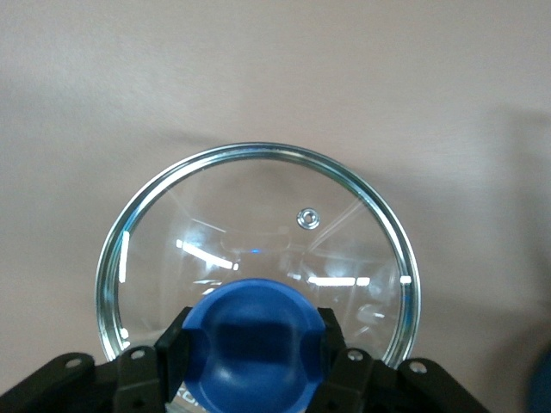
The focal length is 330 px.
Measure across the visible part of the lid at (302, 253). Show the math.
Real span ≈ 16.3 cm
Edges: (103, 248), (413, 257)
Apparent span = √((413 − 103)² + (257 − 248)²) = 310 px
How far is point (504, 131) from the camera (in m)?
0.268
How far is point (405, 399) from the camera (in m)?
0.101
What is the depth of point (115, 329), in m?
0.179
